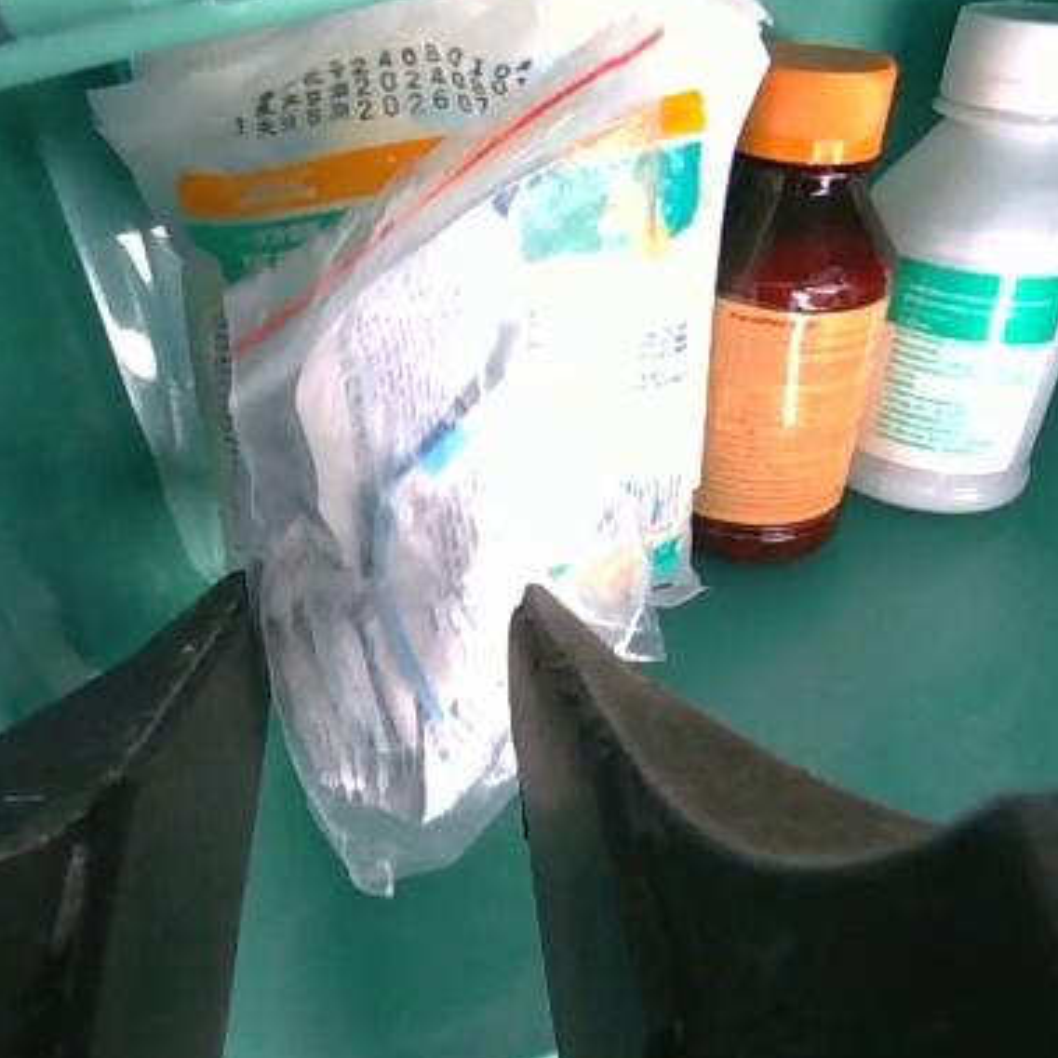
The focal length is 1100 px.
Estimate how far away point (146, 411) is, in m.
0.23
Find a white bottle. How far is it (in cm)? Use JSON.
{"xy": [984, 258], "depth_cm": 20.9}
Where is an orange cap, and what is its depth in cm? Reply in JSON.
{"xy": [819, 107], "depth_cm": 19.3}
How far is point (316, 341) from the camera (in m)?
0.13
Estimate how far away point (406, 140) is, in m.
0.15
